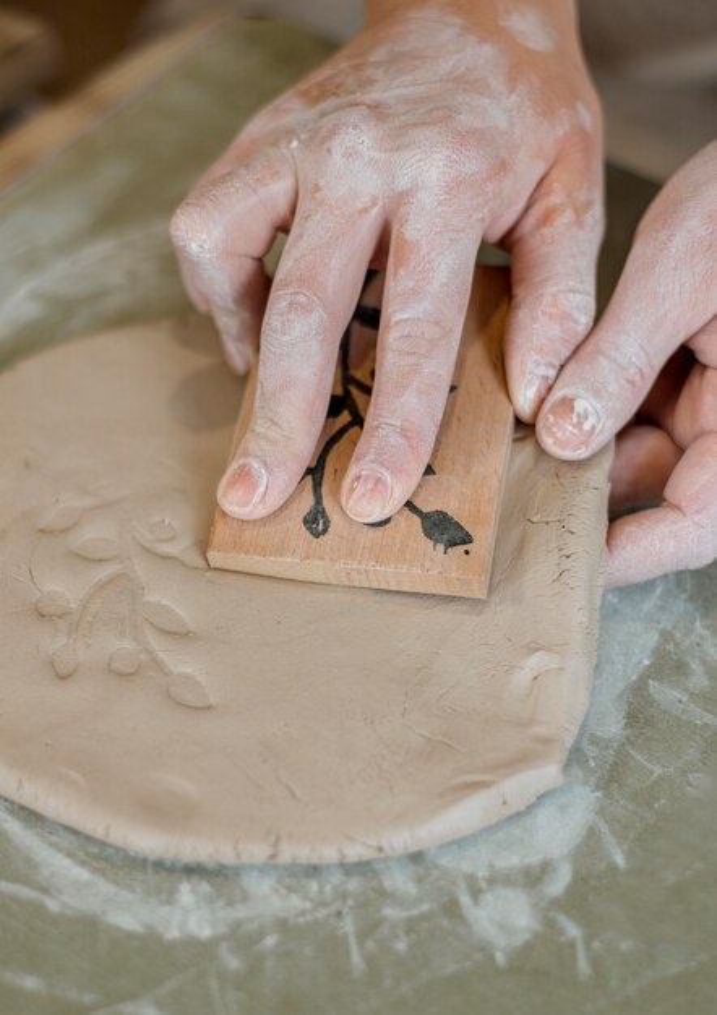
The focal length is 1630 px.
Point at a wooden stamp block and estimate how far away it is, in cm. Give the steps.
Location: (435, 505)
Edge pixels: (276, 576), (506, 304)
Apparent size = sqrt((506 - 276)^2 + (576 - 304)^2) = 356 px
Real size ≈ 7.6 cm
Distance from the camera = focal length * real size / apparent size = 1630 * 7.6 / 356 = 34.8 cm
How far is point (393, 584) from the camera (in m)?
0.34
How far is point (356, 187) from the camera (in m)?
0.36
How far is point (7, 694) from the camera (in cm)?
33.3
